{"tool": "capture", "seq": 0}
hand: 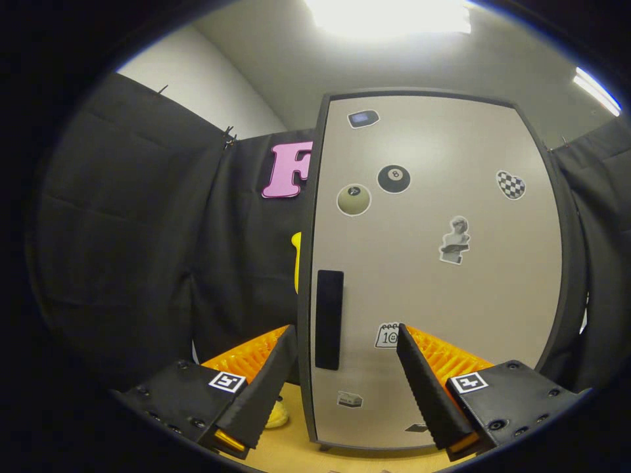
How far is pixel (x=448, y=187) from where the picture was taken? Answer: roughly 22.3 centimeters
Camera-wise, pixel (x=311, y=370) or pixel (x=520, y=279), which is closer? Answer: pixel (x=520, y=279)
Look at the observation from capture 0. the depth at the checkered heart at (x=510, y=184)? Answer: roughly 18.3 centimeters
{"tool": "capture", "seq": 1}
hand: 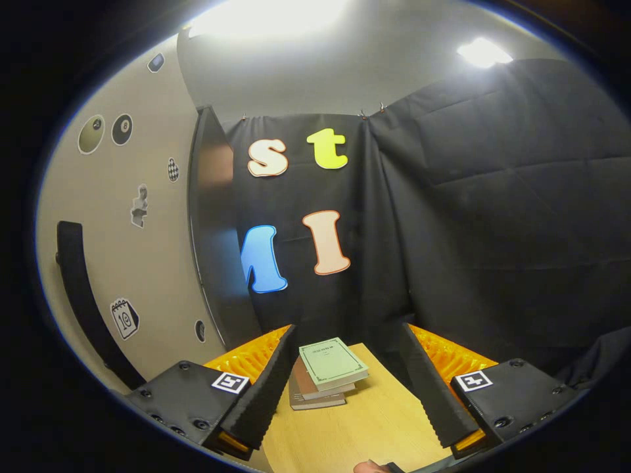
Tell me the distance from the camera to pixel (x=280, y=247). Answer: roughly 84.2 centimeters
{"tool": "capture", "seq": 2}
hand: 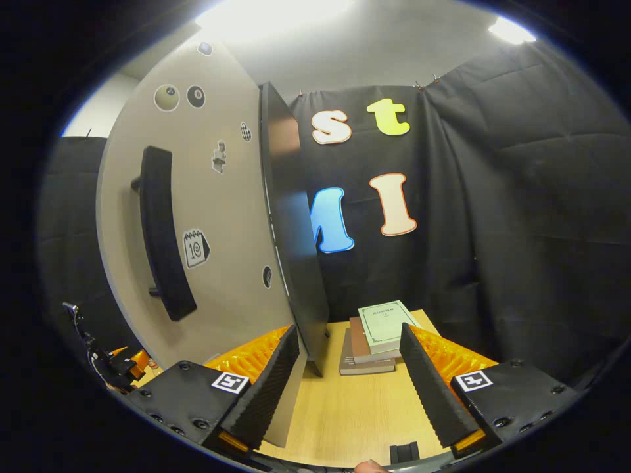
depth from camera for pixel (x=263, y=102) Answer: roughly 39.4 centimeters
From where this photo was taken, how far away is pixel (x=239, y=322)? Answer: roughly 25.0 centimeters
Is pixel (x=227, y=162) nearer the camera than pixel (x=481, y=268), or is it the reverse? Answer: pixel (x=227, y=162)
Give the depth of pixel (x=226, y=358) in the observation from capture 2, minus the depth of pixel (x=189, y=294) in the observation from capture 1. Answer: -21.0 centimeters
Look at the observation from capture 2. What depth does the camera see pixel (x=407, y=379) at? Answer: roughly 38.9 centimeters
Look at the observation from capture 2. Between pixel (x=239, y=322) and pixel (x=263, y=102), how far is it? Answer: roughly 51.0 centimeters
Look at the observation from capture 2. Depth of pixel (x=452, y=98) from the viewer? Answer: roughly 57.9 centimeters
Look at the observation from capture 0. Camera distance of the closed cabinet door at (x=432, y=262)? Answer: roughly 21.8 centimeters
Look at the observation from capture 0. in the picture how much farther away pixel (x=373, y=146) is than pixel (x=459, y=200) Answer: roughly 6.0 centimeters
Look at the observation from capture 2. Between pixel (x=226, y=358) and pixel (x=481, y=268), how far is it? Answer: roughly 86.9 centimeters
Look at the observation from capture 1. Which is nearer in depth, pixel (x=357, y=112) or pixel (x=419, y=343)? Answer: pixel (x=419, y=343)
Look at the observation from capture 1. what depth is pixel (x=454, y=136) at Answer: roughly 53.1 centimeters
